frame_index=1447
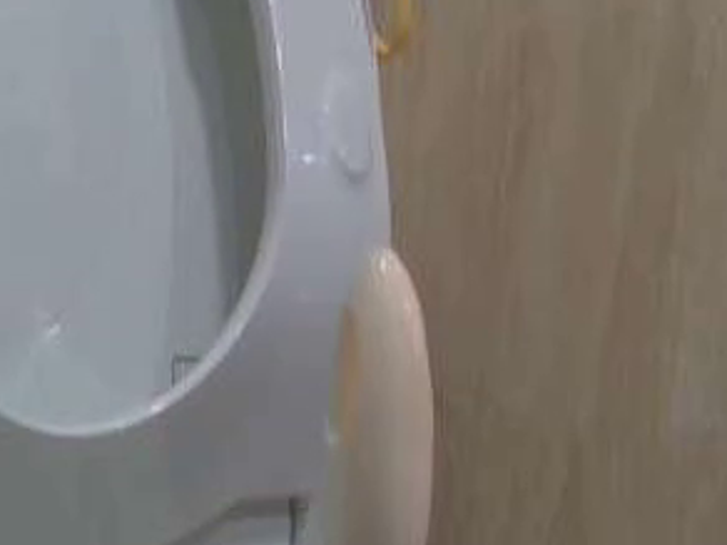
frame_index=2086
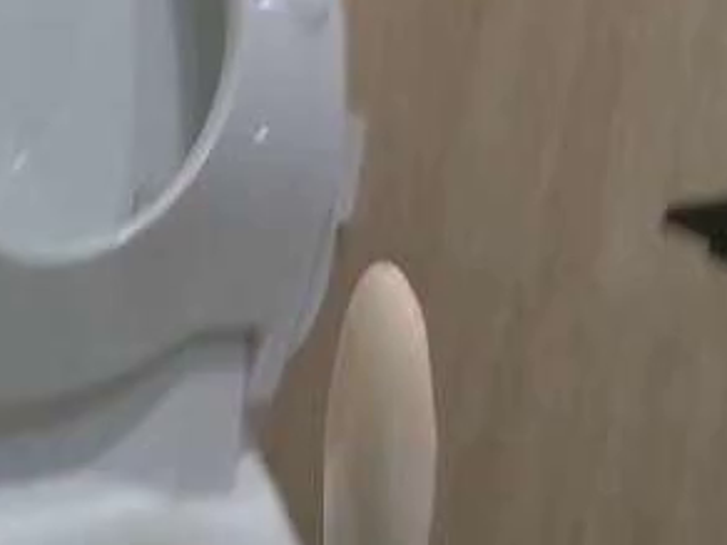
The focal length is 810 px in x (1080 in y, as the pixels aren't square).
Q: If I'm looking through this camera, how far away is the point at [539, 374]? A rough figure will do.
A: 764 millimetres.
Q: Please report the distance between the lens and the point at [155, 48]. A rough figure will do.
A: 471 millimetres.
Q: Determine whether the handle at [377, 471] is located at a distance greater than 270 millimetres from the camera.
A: No.
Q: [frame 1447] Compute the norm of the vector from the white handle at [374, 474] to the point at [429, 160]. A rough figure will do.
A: 708 millimetres.
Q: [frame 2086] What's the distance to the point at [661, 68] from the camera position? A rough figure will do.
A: 708 millimetres.
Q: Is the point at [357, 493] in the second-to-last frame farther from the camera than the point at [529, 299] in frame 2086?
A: No.
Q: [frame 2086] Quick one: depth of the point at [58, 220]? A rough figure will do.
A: 434 millimetres.
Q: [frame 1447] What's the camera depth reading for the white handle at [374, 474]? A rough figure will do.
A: 167 millimetres.
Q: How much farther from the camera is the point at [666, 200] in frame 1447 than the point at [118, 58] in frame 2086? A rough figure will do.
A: 235 millimetres.
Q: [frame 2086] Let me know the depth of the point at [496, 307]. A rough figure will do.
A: 790 millimetres.
